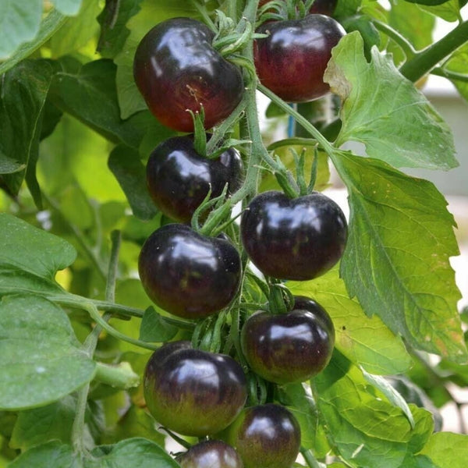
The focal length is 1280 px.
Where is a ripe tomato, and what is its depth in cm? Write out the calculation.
Pixel: (186, 75)
Endpoints: (150, 30), (222, 119)
Size in the image = √((222 − 150)² + (119 − 30)²) = 114 px
Actual size ≈ 4.4 cm
Distance = focal length × actual size ÷ size in the image = 1280 × 4.4 ÷ 114 = 49.4 cm
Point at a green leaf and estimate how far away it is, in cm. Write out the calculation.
Pixel: (402, 255)
Endpoints: (366, 158), (441, 355)
Size in the image = √((441 − 366)² + (355 − 158)²) = 211 px
Actual size ≈ 8.6 cm
Distance = focal length × actual size ÷ size in the image = 1280 × 8.6 ÷ 211 = 52.2 cm
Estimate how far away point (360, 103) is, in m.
0.528
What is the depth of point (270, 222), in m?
0.470
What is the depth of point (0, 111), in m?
0.572
